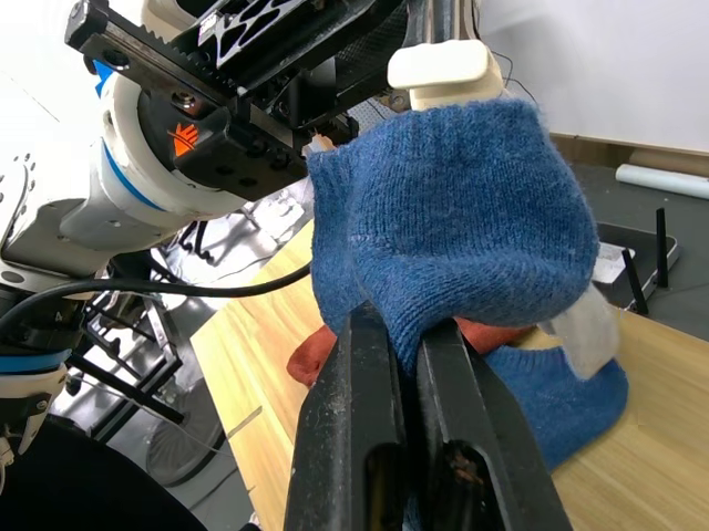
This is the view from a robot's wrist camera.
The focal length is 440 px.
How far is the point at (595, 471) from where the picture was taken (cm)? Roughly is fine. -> 25 cm
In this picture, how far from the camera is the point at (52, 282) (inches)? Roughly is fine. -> 9 in
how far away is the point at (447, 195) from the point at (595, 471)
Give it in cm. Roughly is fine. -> 24 cm
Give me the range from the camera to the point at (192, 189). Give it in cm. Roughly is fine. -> 17 cm
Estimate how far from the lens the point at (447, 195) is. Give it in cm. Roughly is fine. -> 9 cm
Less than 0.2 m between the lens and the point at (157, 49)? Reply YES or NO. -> YES
